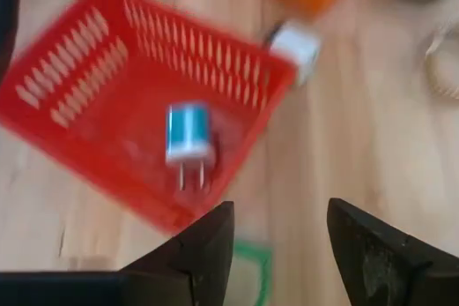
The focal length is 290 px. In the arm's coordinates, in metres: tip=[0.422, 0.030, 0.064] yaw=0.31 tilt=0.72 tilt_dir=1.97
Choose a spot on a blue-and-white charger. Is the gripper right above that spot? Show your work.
Blue-and-white charger: pixel (188, 142)
Spot straight below the gripper: (284, 235)
Error right in the picture ~ -0.055 m
Error up in the picture ~ 0.050 m
Picture right, in the arm's axes = (cos(yaw), sin(yaw)) = (cos(0.31), sin(0.31)) = (0.952, 0.305)
Picture up, in the arm's axes = (-sin(yaw), cos(yaw)) = (-0.305, 0.952)
Move = error right * picture right + error up * picture up = -0.055 * (0.952, 0.305) + 0.050 * (-0.305, 0.952) = (-0.068, 0.031) m
Goal = tip + move = (0.422, 0.030) + (-0.068, 0.031) = (0.354, 0.061) m
Length of the move = sqrt((-0.068)**2 + 0.031**2) = 0.075 m
Lined up (within 0.02 m)? 0.075 >= 0.02, so no
